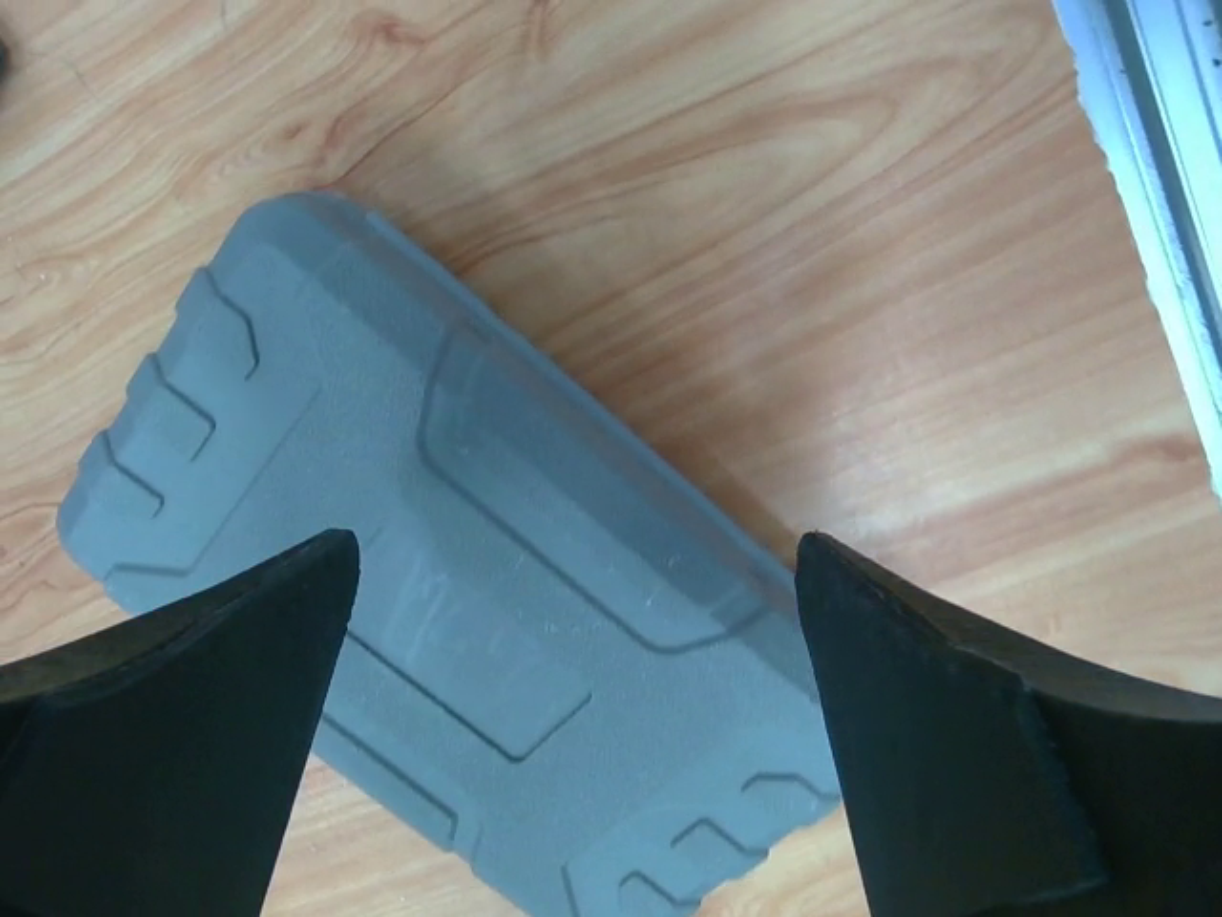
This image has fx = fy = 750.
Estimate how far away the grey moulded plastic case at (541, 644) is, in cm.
18.0
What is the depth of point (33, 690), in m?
0.072
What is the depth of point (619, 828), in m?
0.190
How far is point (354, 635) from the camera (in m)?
0.182
